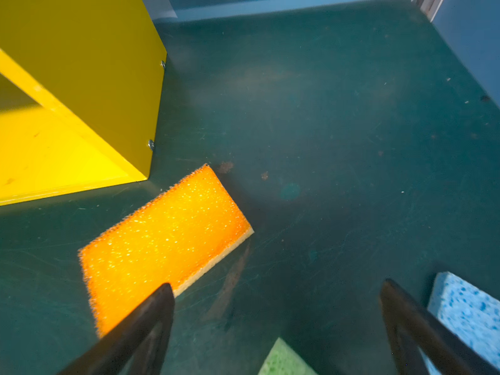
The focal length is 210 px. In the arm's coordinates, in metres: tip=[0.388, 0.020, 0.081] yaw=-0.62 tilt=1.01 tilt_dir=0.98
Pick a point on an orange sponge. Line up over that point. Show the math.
Orange sponge: at (175, 237)
Spot straight below the gripper: (274, 300)
Error right in the picture ≈ -0.075 m
Error up in the picture ≈ 0.039 m
Picture right, in the arm's axes = (cos(yaw), sin(yaw)) = (cos(-0.62), sin(-0.62)) = (0.814, -0.581)
Picture up, in the arm's axes = (-sin(yaw), cos(yaw)) = (0.581, 0.814)
Move = error right × picture right + error up × picture up = -0.075 × (0.814, -0.581) + 0.039 × (0.581, 0.814) = (-0.038, 0.075) m
New position = tip + move = (0.388, 0.020) + (-0.038, 0.075) = (0.350, 0.095) m
Length of the move = √((-0.038)² + 0.075²) = 0.084 m
Lined up to begin with (within 0.02 m)? 0.084 ≥ 0.02, so no
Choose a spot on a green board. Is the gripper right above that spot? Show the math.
Green board: at (386, 177)
Spot straight below the gripper: (274, 300)
Error right in the picture ≈ 0.106 m
Error up in the picture ≈ 0.092 m
Picture right, in the arm's axes = (cos(yaw), sin(yaw)) = (cos(-0.62), sin(-0.62)) = (0.814, -0.581)
Picture up, in the arm's axes = (-sin(yaw), cos(yaw)) = (0.581, 0.814)
Move = error right × picture right + error up × picture up = 0.106 × (0.814, -0.581) + 0.092 × (0.581, 0.814) = (0.140, 0.013) m
New position = tip + move = (0.388, 0.020) + (0.140, 0.013) = (0.528, 0.033) m
Length of the move = √(0.140² + 0.013²) = 0.141 m
Lined up (within 0.02 m)? 0.141 ≥ 0.02, so no
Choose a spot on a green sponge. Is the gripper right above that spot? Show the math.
Green sponge: at (284, 362)
Spot straight below the gripper: (274, 300)
Error right in the picture ≈ 0.005 m
Error up in the picture ≈ -0.033 m
Picture right, in the arm's axes = (cos(yaw), sin(yaw)) = (cos(-0.62), sin(-0.62)) = (0.814, -0.581)
Picture up, in the arm's axes = (-sin(yaw), cos(yaw)) = (0.581, 0.814)
Move = error right × picture right + error up × picture up = 0.005 × (0.814, -0.581) + (-0.033) × (0.581, 0.814) = (-0.015, -0.030) m
New position = tip + move = (0.388, 0.020) + (-0.015, -0.030) = (0.373, -0.010) m
Length of the move = √((-0.015)² + (-0.030)²) = 0.034 m
Lined up (within 0.02 m)? 0.034 ≥ 0.02, so no
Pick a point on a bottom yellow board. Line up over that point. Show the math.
Bottom yellow board: at (34, 160)
Spot straight below the gripper: (274, 300)
Error right in the picture ≈ -0.242 m
Error up in the picture ≈ 0.119 m
Picture right, in the arm's axes = (cos(yaw), sin(yaw)) = (cos(-0.62), sin(-0.62)) = (0.814, -0.581)
Picture up, in the arm's axes = (-sin(yaw), cos(yaw)) = (0.581, 0.814)
Move = error right × picture right + error up × picture up = -0.242 × (0.814, -0.581) + 0.119 × (0.581, 0.814) = (-0.128, 0.237) m
New position = tip + move = (0.388, 0.020) + (-0.128, 0.237) = (0.260, 0.257) m
Length of the move = √((-0.128)² + 0.237²) = 0.269 m
Lined up to begin with (within 0.02 m)? 0.269 ≥ 0.02, so no
